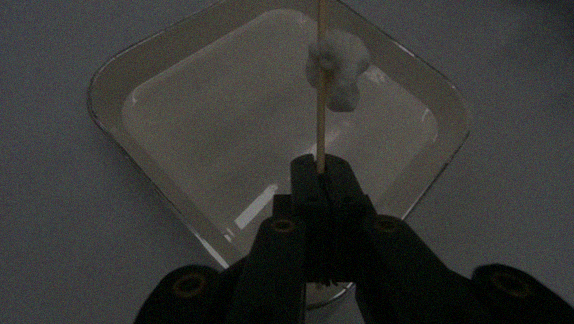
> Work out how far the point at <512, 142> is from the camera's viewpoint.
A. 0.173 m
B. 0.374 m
A
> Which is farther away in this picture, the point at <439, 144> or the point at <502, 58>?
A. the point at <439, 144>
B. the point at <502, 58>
B
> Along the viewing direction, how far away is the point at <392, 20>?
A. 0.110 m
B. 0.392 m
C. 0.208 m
C
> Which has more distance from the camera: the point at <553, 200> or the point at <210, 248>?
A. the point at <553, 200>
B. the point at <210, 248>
A
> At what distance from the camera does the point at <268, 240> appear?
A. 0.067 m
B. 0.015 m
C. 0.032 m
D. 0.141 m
A
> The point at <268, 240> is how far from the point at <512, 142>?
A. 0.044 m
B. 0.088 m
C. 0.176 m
C
